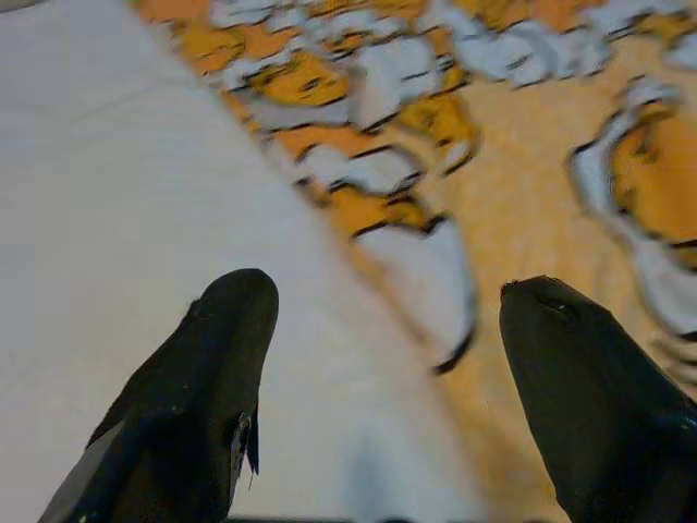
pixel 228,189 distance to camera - 42 centimetres
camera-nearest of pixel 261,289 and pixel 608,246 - pixel 261,289
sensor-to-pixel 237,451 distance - 8 centimetres
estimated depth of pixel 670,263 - 30 centimetres
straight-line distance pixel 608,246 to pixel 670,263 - 4 centimetres
